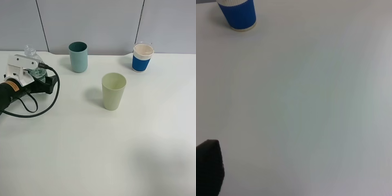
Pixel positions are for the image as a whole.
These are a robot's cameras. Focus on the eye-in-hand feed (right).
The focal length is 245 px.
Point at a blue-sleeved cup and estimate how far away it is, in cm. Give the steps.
Position in the image: (237, 14)
Edges: (224, 15), (255, 15)
Size in pixels = 255 − 224 = 31 px
Actual size ≈ 6.0 cm
Depth = focal length × actual size ÷ size in pixels = 245 × 6.0 ÷ 31 = 47.4 cm
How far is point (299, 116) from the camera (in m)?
0.376
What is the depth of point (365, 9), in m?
0.543
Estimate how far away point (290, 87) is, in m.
0.412
